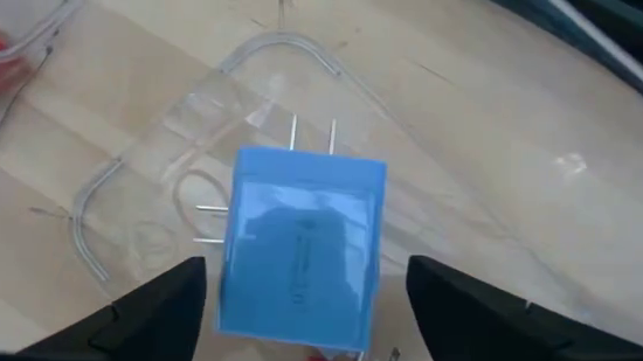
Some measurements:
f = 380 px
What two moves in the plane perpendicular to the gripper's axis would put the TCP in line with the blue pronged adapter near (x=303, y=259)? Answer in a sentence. The alignment correction needed for the blue pronged adapter near (x=303, y=259) in the tool frame is 0.2cm left and 0.2cm up.
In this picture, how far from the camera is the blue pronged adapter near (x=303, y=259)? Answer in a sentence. The depth of the blue pronged adapter near (x=303, y=259) is 11.3cm.
